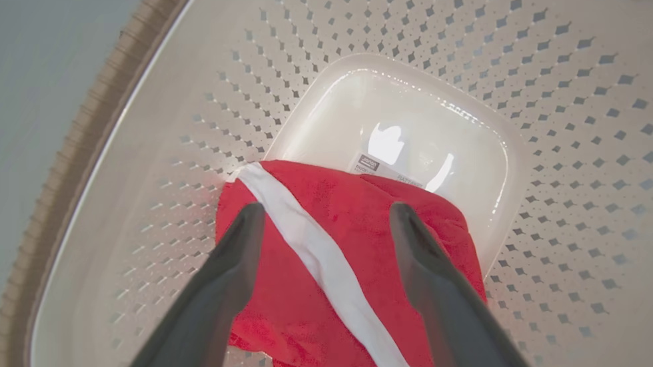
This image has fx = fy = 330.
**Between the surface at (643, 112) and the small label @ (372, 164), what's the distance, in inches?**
They're about 6.4 inches apart.

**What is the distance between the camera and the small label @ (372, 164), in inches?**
The small label @ (372, 164) sits about 10.2 inches away.

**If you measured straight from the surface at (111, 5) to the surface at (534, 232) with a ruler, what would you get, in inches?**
The distance is about 15.4 inches.

